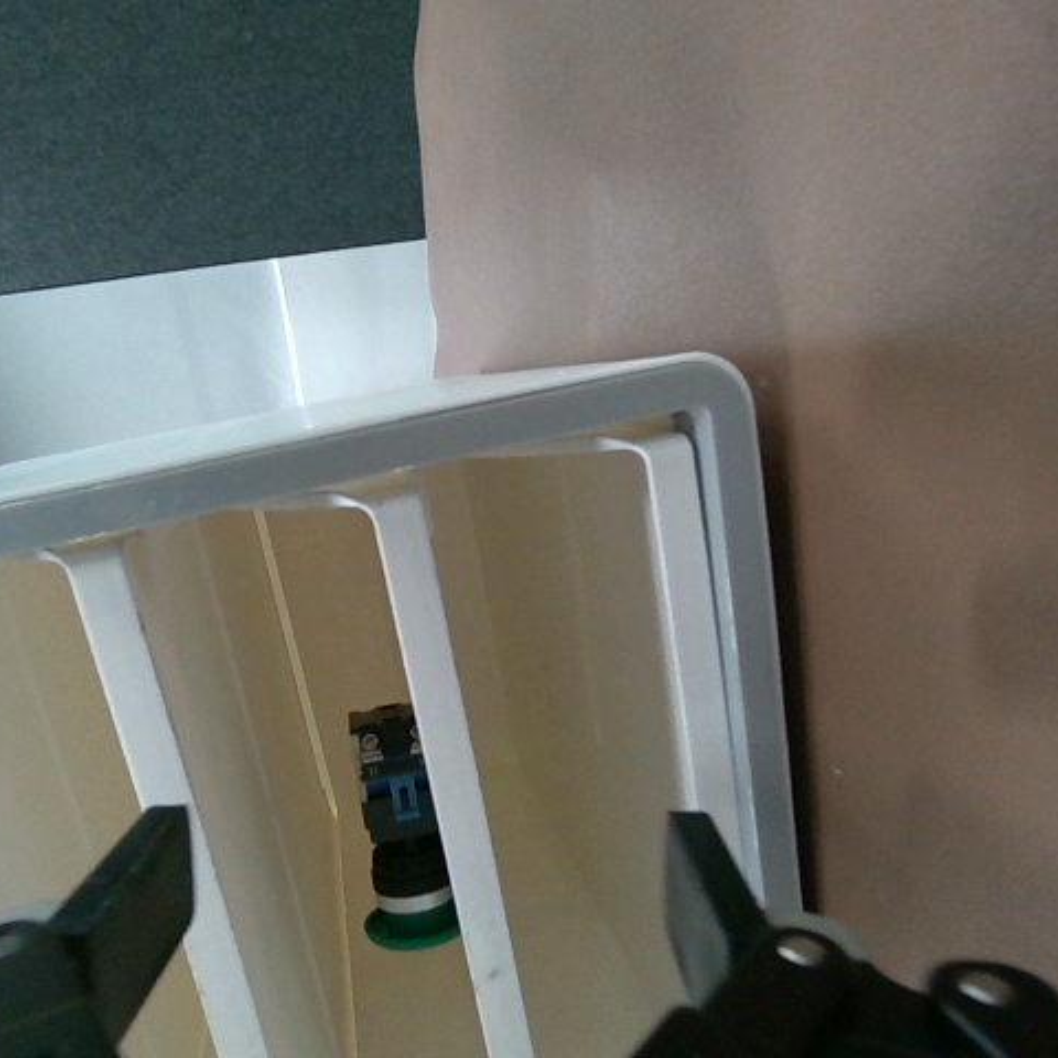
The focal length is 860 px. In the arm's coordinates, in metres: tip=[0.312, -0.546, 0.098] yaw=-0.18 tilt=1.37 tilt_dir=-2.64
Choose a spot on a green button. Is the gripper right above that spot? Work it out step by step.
Green button: pixel (402, 862)
Spot straight below the gripper: (904, 735)
Offset right in the image ≈ -0.062 m
Offset up in the image ≈ -0.121 m
Image right, in the arm's axes = (cos(yaw), sin(yaw)) = (cos(-0.18), sin(-0.18)) = (0.984, -0.179)
Image up, in the arm's axes = (-sin(yaw), cos(yaw)) = (0.179, 0.984)
Move = offset right × image right + offset up × image up = -0.062 × (0.984, -0.179) + (-0.121) × (0.179, 0.984) = (-0.083, -0.108) m
New position = tip + move = (0.312, -0.546) + (-0.083, -0.108) = (0.229, -0.654) m
Distance to move = √((-0.083)² + (-0.108)²) = 0.136 m
Lined up (within 0.02 m)? 0.136 ≥ 0.02, so no
